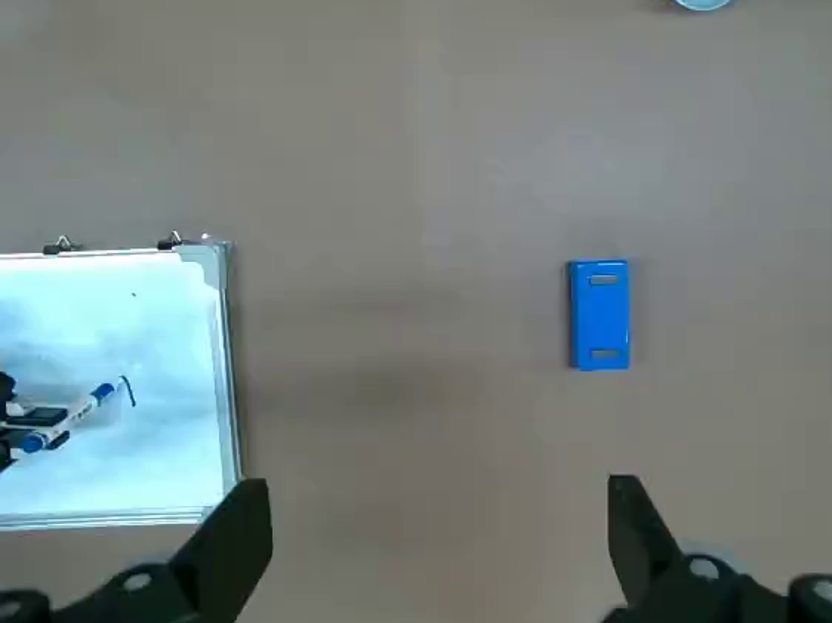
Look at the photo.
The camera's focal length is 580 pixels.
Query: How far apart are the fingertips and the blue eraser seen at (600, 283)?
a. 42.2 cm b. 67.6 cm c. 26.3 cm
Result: a
